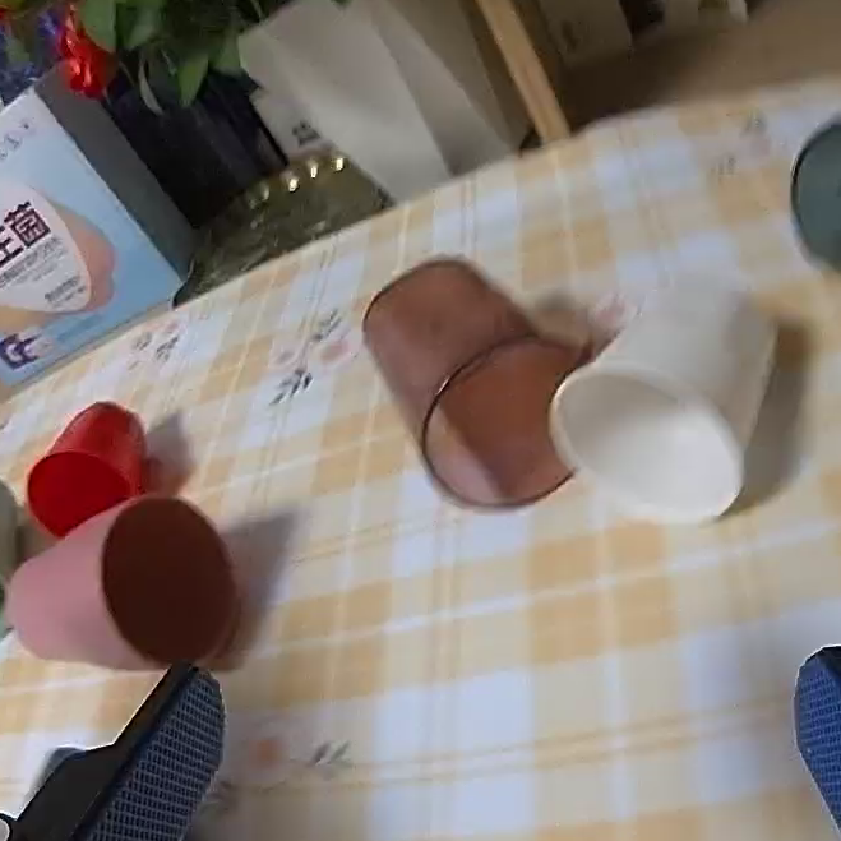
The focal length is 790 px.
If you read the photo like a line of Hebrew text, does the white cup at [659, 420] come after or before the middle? before
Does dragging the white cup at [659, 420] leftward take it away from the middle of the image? no
